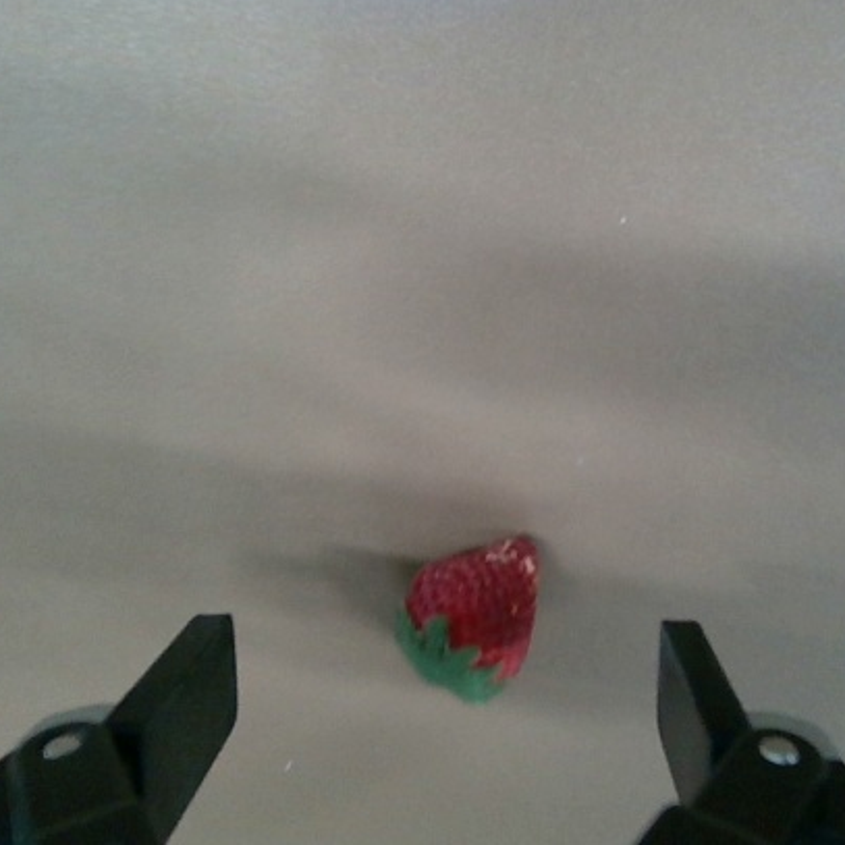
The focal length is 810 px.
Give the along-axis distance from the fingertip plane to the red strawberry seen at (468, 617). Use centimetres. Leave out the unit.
1.0

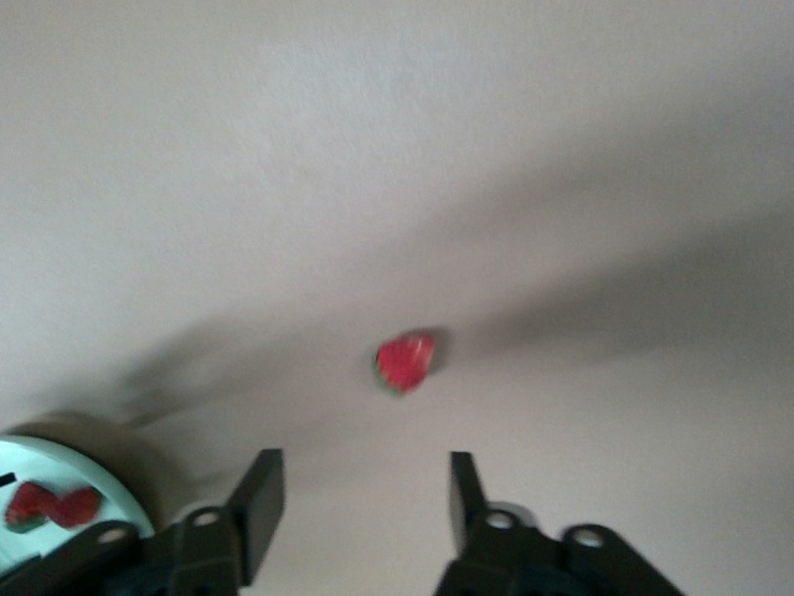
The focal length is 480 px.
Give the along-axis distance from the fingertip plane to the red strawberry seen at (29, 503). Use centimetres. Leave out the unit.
17.7

